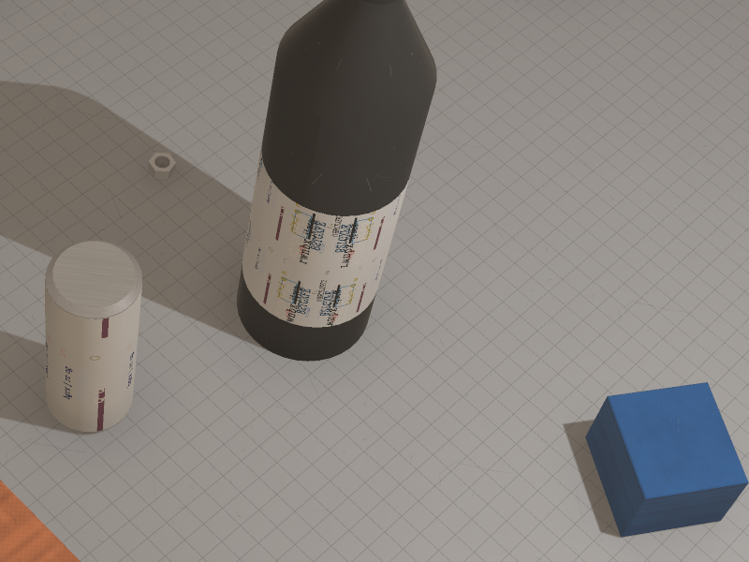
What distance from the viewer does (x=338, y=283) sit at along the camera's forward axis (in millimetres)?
981

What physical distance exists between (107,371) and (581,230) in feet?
1.234

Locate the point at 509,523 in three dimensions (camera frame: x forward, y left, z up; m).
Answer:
(1.007, -0.083, -0.149)

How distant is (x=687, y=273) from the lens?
3.750 feet

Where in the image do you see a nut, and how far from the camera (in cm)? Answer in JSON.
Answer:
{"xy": [165, 160], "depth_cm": 112.0}

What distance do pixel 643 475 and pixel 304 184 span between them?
272mm

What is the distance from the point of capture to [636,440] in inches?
39.10

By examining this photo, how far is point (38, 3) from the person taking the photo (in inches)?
46.80

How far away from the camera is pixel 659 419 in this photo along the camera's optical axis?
3.297 ft

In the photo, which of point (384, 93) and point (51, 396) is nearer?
point (384, 93)

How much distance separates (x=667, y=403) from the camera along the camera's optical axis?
1.013 m

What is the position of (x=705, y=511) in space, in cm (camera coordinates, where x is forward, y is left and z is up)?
(101.2, -20.5, -14.3)

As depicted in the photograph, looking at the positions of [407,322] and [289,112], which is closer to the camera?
[289,112]

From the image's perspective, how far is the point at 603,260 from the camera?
1137 millimetres

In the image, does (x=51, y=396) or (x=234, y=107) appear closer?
(x=51, y=396)

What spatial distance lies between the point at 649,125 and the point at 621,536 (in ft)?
1.136

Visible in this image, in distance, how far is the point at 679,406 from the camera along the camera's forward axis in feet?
3.322

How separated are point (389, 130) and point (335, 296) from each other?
0.155 meters
